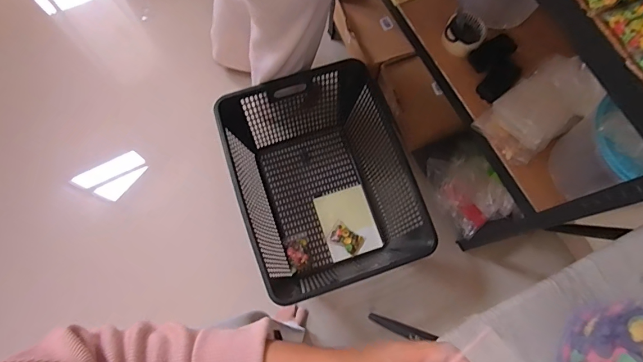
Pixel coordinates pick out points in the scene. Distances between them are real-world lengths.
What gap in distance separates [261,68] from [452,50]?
0.472 meters

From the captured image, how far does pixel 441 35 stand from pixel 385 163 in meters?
0.410

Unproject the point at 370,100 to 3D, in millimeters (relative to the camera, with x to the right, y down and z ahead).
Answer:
(142, -233, 1168)

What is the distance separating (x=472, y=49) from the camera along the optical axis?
0.897 meters

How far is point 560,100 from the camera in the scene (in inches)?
31.19

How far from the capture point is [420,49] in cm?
97.5

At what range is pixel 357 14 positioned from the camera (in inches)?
50.22

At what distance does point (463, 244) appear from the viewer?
4.093 feet

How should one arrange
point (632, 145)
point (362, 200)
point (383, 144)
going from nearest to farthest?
point (632, 145), point (383, 144), point (362, 200)

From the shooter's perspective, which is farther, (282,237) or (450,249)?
(450,249)

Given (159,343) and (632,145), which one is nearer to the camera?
(159,343)

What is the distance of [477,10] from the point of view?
0.935 meters

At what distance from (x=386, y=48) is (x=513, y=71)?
0.467m

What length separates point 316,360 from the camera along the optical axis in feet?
0.973

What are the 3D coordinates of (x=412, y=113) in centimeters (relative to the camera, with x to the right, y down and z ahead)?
(27.7, -20.6, 122.2)

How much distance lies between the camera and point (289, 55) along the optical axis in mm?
939

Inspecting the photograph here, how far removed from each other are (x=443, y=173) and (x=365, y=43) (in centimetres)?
47.0

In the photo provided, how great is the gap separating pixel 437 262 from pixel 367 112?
2.120ft

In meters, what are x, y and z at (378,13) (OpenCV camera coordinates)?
(0.184, -0.540, 1.295)

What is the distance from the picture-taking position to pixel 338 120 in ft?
4.507

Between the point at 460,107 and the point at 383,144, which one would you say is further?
the point at 383,144

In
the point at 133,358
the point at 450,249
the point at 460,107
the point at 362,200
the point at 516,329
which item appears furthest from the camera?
the point at 450,249

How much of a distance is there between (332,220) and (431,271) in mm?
461
